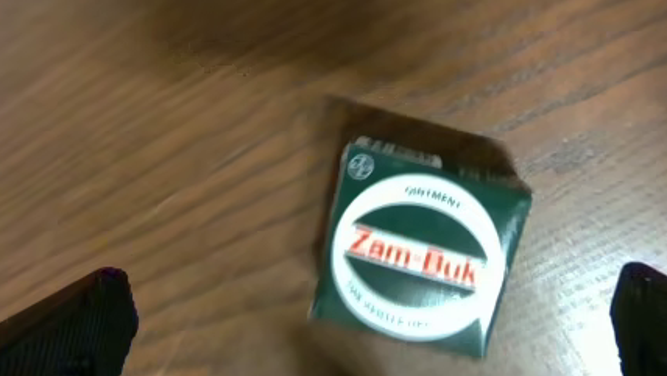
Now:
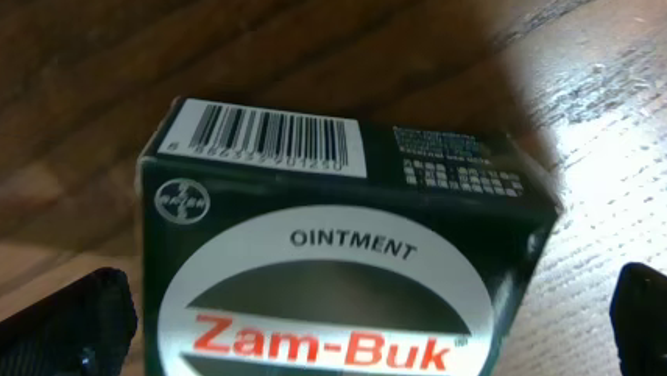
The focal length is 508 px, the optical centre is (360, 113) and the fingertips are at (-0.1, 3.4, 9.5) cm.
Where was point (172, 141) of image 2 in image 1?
[358, 143]
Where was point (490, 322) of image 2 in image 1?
[499, 256]
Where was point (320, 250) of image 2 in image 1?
[417, 198]
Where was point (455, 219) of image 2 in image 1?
[481, 190]
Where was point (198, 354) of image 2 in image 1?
[351, 254]
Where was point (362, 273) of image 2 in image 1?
[435, 214]
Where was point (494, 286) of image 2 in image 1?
[501, 233]
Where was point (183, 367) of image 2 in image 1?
[342, 260]
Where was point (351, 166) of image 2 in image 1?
[434, 163]
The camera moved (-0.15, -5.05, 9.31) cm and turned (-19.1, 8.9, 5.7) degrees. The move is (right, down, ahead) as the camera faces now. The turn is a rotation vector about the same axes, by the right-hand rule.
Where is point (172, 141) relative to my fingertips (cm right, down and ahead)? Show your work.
Match in image 1: (358, 143)
Lens distortion: small
Corrected for the turn = (358, 143) rotated by (19.1, -8.9, -5.7) degrees = (271, -27)
Parallax in y = -27 - 141 = -168 px
Pixels from centre = -27 - 113 = -140 px
Depth = (focal length * move down - pixels from centre * move ahead) / parallax = (508 * (-5.05) - (-140) * 9.31) / (-168) = (-2565.4 - (-1303.4)) / (-168) = -1262 / (-168) = 7.5 cm
Right of the camera = (x - centre x) * depth / focal length = (172 - 360) * 7.5 / 508 = -2.8 cm
Down from the camera = (y - centre y) * depth / focal length = (141 - 113) * 7.5 / 508 = 0.4 cm
From the fingertips = (right, down, depth) - fingertips = (-2.8, 0.4, 7.5) - (-0.1, 3.4, 9.5) = (-2.7, -3.0, -2.0) cm
Between the fingers? no
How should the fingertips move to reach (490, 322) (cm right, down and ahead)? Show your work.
Match in image 1: (499, 256)
Lens distortion: small
Corrected for the turn = (499, 256) rotated by (19.1, -8.9, -5.7) degrees = (418, 72)
Parallax in y = 72 - 322 = -250 px
Pixels from centre = 72 - 113 = -41 px
Depth = (focal length * move down - pixels from centre * move ahead) / parallax = (508 * (-5.05) - (-41) * 9.31) / (-250) = (-2565.4 - (-381.71)) / (-250) = -2183.69 / (-250) = 8.7 cm
Right of the camera = (x - centre x) * depth / focal length = (490 - 360) * 8.7 / 508 = 2.2 cm
Down from the camera = (y - centre y) * depth / focal length = (322 - 113) * 8.7 / 508 = 3.6 cm
From the fingertips = (right, down, depth) - fingertips = (2.2, 3.6, 8.7) - (-0.1, 3.4, 9.5) = (2.3, 0.2, -0.8) cm
Between the fingers? maybe
